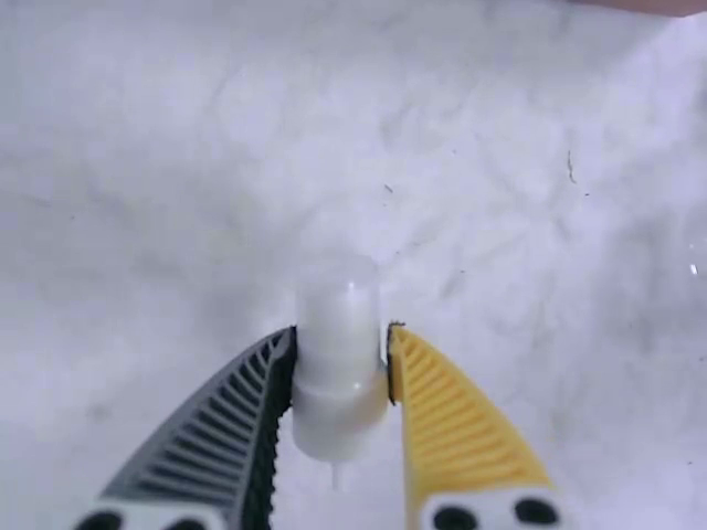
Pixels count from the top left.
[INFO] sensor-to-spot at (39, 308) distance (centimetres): 15.1
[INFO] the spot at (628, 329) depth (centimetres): 18.4
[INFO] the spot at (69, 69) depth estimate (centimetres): 14.5
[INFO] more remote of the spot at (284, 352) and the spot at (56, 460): spot at (56, 460)
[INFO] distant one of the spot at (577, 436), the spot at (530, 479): spot at (577, 436)
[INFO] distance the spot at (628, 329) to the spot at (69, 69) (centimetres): 20.4
